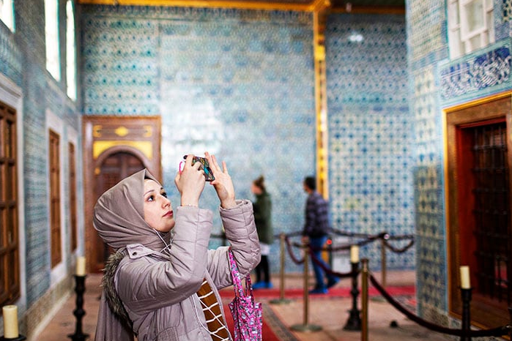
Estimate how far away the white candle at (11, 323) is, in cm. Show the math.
Opposite edges: (10, 304), (11, 338)
Physical size ≈ 15.3 cm
Size in pixels = √((11 − 10)² + (338 − 304)²) = 34 px
Focal length ≈ 590 px
Distance = focal length × physical size ÷ size in pixels = 590 × 15.3 ÷ 34 = 265.5 cm
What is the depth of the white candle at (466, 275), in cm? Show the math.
Opposite edges: (464, 265), (465, 289)
Physical size ≈ 17.1 cm
Size in pixels = √((465 − 464)² + (289 − 265)²) = 24 px
Distance = focal length × physical size ÷ size in pixels = 590 × 17.1 ÷ 24 = 420.4 cm
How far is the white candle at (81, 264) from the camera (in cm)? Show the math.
Opposite edges: (80, 256), (80, 276)
Physical size ≈ 18.3 cm
Size in pixels = 276 − 256 = 20 px
Distance = focal length × physical size ÷ size in pixels = 590 × 18.3 ÷ 20 = 539.9 cm
